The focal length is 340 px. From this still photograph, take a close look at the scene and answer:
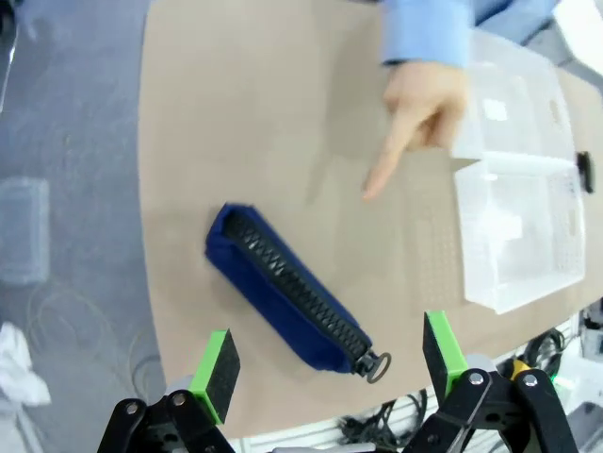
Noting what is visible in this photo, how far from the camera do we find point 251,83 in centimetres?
38.4

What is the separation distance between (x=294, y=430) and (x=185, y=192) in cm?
44.3

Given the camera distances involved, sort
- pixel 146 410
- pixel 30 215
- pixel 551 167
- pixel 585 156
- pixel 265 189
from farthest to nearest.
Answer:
pixel 30 215 → pixel 585 156 → pixel 551 167 → pixel 265 189 → pixel 146 410

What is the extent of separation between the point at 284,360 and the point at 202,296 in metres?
0.123

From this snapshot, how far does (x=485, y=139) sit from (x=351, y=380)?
43.0 cm

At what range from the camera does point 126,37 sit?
113.9 cm

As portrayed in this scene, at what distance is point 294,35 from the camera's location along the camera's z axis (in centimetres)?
40.3

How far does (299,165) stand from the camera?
1.308ft

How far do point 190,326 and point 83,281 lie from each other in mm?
989

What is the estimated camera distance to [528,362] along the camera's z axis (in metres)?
0.694

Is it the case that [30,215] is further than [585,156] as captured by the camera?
Yes

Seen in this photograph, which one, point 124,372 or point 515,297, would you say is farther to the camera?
point 124,372

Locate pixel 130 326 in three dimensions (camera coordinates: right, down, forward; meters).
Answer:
(-0.639, 0.346, 1.121)

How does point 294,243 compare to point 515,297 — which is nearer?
point 294,243

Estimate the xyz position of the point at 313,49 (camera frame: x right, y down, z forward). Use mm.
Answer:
(13, -242, 411)

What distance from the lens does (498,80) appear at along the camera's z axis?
0.519 meters

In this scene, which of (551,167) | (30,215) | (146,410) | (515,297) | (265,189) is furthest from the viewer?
(30,215)

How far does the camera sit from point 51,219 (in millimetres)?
1030

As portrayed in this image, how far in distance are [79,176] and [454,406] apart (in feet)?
4.429

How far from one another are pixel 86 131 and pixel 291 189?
1121 mm

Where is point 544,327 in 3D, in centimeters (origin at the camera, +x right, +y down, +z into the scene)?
(48.3, 19.0, 54.9)

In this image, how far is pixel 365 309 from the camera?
16.54 inches

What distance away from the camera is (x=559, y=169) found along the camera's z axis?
498 millimetres
